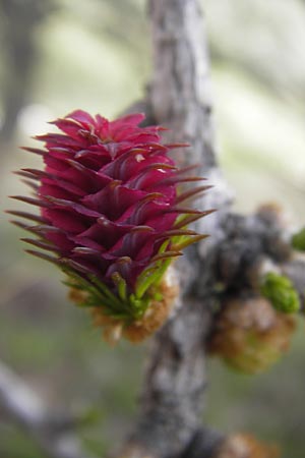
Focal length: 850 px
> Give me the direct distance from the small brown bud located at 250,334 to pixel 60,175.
0.024 meters
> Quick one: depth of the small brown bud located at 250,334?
0.067 meters
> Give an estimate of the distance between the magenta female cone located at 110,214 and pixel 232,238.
0.017 meters
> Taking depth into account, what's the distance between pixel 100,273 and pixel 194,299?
0.016 meters
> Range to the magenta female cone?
0.051 meters
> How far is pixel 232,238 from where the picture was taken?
0.066 meters
